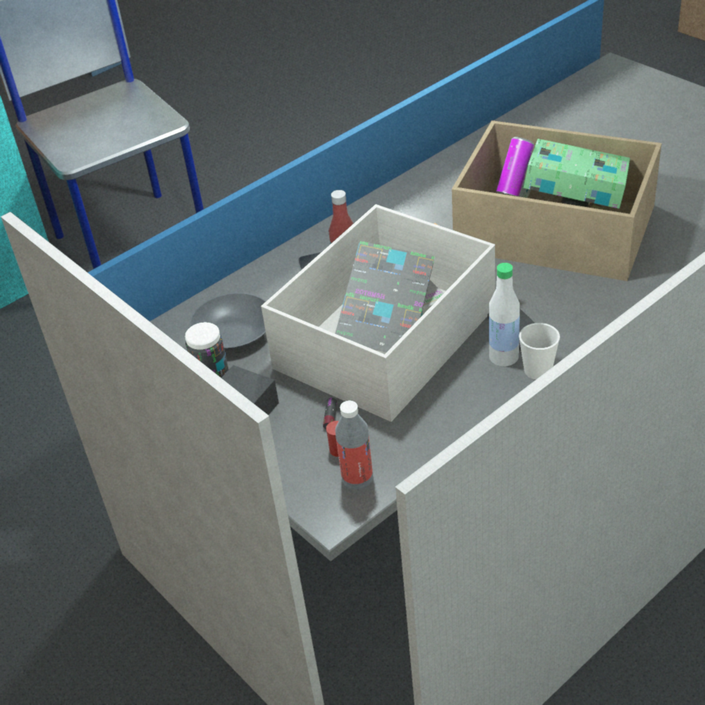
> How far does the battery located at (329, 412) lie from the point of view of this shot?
The camera is separated from the battery located at (329, 412) by 2.17 metres.
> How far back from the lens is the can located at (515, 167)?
The z-distance from the camera to the can located at (515, 167) is 2.53 metres.
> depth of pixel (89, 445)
The scene depth at pixel (89, 445) is 2.47 metres.
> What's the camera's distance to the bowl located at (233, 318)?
The bowl located at (233, 318) has a depth from the camera of 2.44 metres.
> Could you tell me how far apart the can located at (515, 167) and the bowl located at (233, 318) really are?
Going straight from the can located at (515, 167) to the bowl located at (233, 318) covers 0.73 metres.
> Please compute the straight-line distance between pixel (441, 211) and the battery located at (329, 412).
The battery located at (329, 412) lies at a distance from pixel (441, 211) of about 0.73 metres.
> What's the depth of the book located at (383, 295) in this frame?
The scene depth at the book located at (383, 295) is 2.27 metres.
